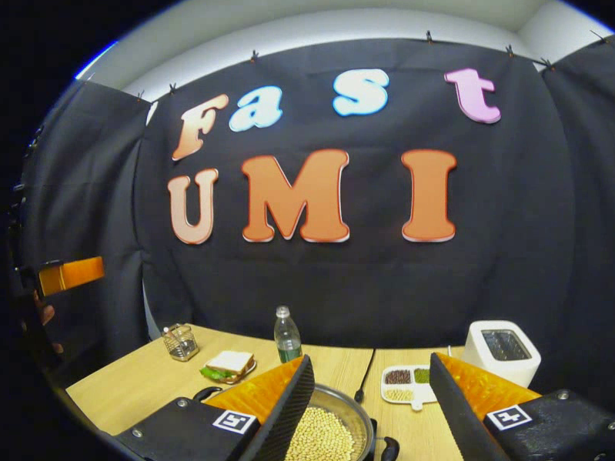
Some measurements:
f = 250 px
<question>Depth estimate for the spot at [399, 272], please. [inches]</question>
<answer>25</answer>
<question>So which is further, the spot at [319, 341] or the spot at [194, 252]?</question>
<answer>spot at [194, 252]</answer>
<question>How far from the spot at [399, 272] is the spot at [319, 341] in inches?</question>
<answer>15</answer>
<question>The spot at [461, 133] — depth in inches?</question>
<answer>22</answer>
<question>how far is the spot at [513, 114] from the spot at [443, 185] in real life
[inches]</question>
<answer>16</answer>
